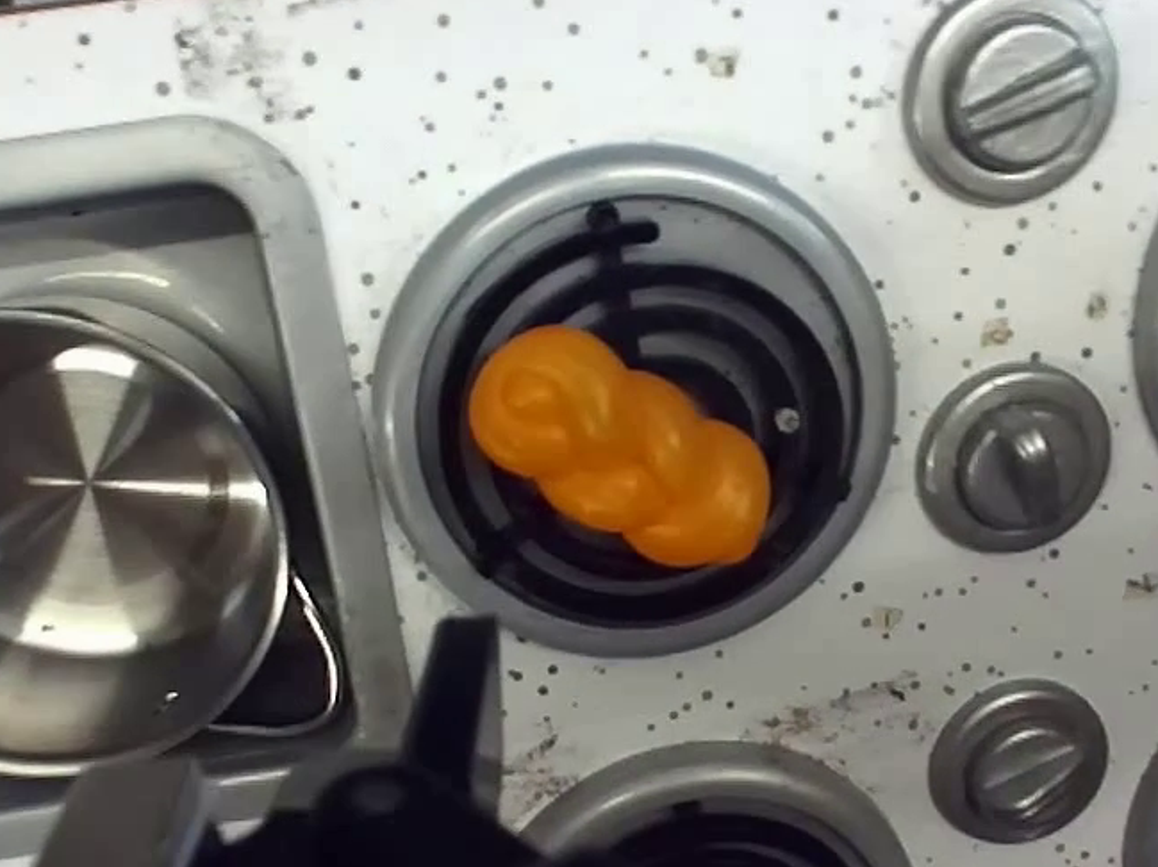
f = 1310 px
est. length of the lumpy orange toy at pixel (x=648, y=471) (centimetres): 7.9
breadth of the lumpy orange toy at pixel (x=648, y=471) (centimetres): 4.0
